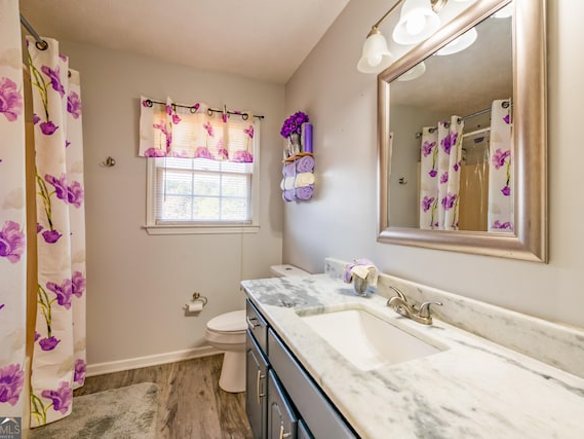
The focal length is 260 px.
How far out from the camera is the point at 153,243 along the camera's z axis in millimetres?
2091

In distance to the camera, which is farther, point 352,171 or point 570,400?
point 352,171

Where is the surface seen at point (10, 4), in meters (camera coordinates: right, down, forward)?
(-1.29, -0.98, 1.14)

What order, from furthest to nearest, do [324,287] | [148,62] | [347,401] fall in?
[148,62] > [324,287] > [347,401]

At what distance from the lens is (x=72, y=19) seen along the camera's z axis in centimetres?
163

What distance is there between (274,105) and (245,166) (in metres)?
0.66

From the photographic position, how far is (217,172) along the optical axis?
7.56 feet

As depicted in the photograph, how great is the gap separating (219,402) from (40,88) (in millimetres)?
2239

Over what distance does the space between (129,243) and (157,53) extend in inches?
59.8

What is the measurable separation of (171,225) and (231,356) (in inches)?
44.4

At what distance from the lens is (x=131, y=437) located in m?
1.36

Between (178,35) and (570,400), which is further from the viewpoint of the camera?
(178,35)

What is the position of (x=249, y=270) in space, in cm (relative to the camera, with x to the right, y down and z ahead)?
(-40, 48, 241)

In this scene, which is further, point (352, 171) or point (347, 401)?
point (352, 171)

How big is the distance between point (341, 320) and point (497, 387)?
0.55 meters

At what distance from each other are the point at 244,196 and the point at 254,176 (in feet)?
0.69

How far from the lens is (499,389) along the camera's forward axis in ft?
1.92

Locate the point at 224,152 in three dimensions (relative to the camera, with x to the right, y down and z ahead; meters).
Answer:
(-0.60, -0.59, 2.24)

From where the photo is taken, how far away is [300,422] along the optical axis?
757 mm

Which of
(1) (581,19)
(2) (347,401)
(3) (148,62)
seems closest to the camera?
(2) (347,401)

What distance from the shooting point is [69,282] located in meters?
1.58

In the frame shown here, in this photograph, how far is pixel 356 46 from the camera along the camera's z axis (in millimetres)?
1492

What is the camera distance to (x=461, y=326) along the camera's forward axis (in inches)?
34.7
